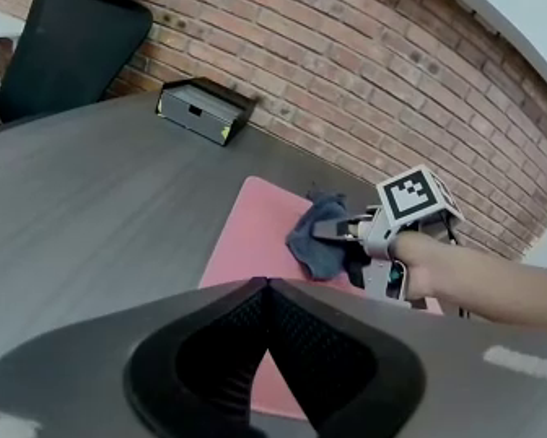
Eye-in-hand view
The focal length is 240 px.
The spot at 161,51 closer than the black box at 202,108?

no

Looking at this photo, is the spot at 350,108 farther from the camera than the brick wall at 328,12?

yes

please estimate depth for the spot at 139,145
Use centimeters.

I'd estimate 41.4 centimeters.

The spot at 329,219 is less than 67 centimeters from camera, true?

yes

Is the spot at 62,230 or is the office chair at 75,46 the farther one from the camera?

The office chair at 75,46 is the more distant one.

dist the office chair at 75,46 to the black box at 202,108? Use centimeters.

approx 52.4 centimeters

